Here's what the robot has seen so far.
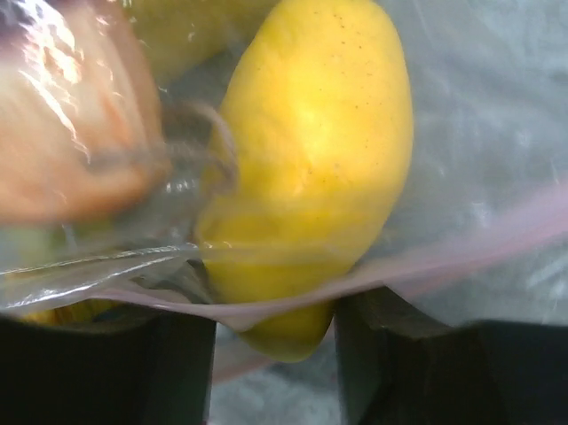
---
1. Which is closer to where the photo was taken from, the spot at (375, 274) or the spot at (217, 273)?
the spot at (217, 273)
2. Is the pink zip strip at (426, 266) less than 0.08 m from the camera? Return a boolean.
false
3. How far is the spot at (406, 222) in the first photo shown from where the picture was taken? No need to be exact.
approximately 0.15 m
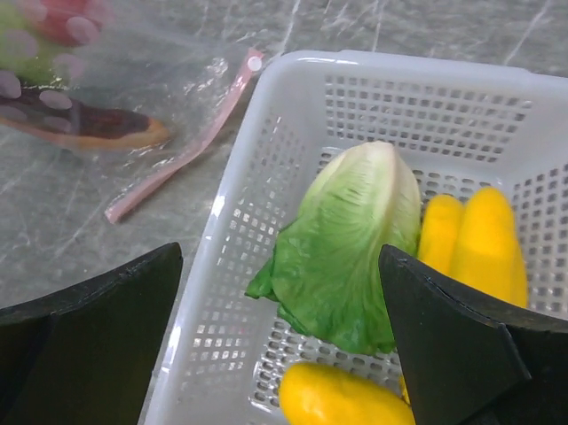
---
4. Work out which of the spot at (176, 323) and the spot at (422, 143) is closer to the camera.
the spot at (176, 323)
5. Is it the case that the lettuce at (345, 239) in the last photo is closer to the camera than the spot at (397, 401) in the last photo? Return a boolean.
true
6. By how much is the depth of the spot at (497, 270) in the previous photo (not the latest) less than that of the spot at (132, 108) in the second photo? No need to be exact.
0.30 m
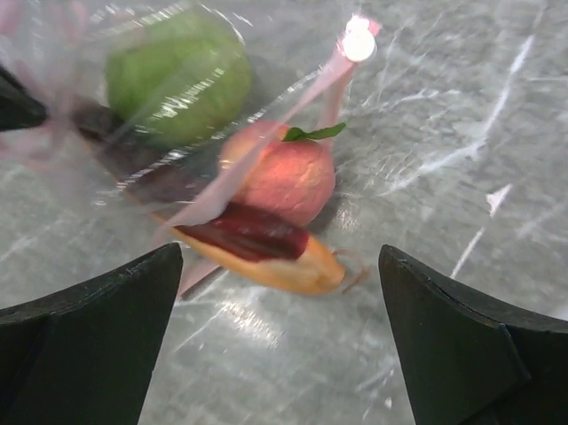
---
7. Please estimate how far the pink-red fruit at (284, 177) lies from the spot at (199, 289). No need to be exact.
approximately 0.14 m
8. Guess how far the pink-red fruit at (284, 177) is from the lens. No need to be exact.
approximately 0.19 m
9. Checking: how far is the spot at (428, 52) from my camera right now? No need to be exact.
approximately 0.27 m
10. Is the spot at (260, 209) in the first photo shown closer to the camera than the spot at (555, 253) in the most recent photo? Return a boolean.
true
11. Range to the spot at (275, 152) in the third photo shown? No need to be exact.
approximately 0.19 m
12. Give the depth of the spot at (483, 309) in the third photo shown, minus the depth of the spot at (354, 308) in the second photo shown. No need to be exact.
-0.14 m
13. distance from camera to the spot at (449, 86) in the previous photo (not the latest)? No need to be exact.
approximately 0.26 m
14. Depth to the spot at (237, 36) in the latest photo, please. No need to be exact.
approximately 0.30 m
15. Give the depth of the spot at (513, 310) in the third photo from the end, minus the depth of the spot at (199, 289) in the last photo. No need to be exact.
-0.13 m
